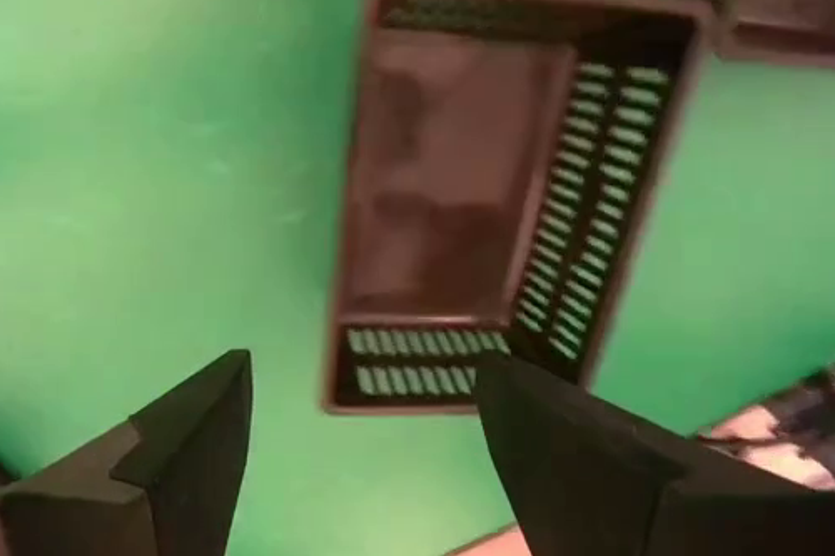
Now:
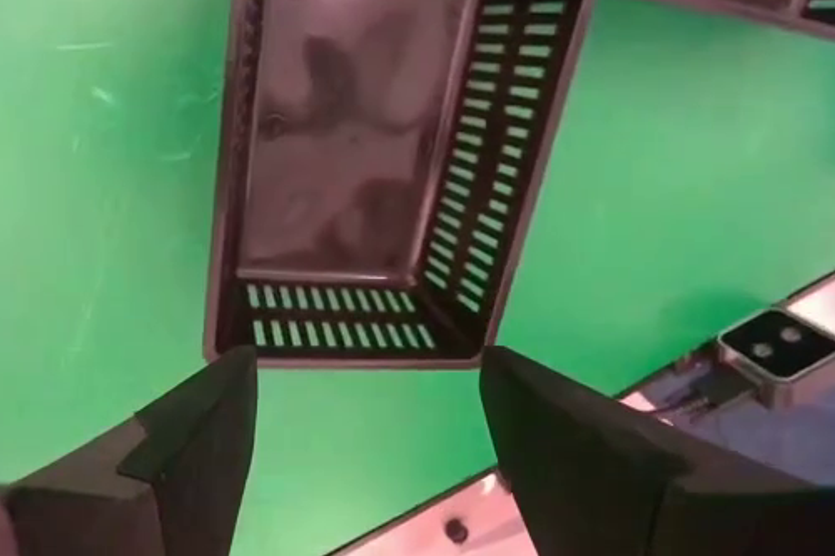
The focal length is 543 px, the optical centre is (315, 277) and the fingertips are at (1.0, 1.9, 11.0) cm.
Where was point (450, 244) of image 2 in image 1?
[544, 290]
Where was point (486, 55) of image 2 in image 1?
[582, 116]
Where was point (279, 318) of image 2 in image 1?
[380, 363]
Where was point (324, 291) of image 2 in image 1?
[422, 335]
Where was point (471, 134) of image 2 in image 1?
[567, 188]
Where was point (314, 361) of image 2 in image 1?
[414, 408]
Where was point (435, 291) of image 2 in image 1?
[529, 334]
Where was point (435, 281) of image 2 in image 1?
[528, 324]
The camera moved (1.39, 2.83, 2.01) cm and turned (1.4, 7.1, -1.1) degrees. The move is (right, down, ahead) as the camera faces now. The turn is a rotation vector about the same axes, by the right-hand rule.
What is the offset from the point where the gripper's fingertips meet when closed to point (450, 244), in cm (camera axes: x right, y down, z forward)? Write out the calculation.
Same point in image 1: (544, 290)
Lens distortion: small
With the camera's turn undone = (544, 290) rotated by (-1.4, -7.1, 1.1) degrees = (468, 306)
Parallax in y = 306 - 244 = 62 px
Pixels from centre = 306 - 277 = 29 px
Depth = (focal length * move down - pixels from centre * move ahead) / parallax = (543 * 2.83 - 29 * 2.01) / 62 = (1536.69 - 58.29) / 62 = 1478.4 / 62 = 23.8 cm
Right of the camera = (x - centre x) * depth / focal length = (450 - 315) * 23.8 / 543 = 5.9 cm
Down from the camera = (y - centre y) * depth / focal length = (244 - 277) * 23.8 / 543 = -1.4 cm
Offset = (right, down, depth) - fingertips = (5.9, -1.4, 23.8) - (1.0, 1.9, 11.0) = (4.9, -3.3, 12.8) cm
Between the fingers? no
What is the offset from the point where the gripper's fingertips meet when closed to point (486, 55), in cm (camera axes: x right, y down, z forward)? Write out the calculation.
Same point in image 1: (582, 116)
Lens distortion: small
With the camera's turn undone = (582, 116) rotated by (-1.4, -7.1, 1.1) degrees = (504, 142)
Parallax in y = 142 - 55 = 87 px
Pixels from centre = 142 - 277 = -135 px
Depth = (focal length * move down - pixels from centre * move ahead) / parallax = (543 * 2.83 - (-135) * 2.01) / 87 = (1536.69 - (-271.35)) / 87 = 1808.04 / 87 = 20.8 cm
Right of the camera = (x - centre x) * depth / focal length = (486 - 315) * 20.8 / 543 = 6.6 cm
Down from the camera = (y - centre y) * depth / focal length = (55 - 277) * 20.8 / 543 = -8.5 cm
Offset = (right, down, depth) - fingertips = (6.6, -8.5, 20.8) - (1.0, 1.9, 11.0) = (5.6, -10.4, 9.8) cm
Between the fingers? no
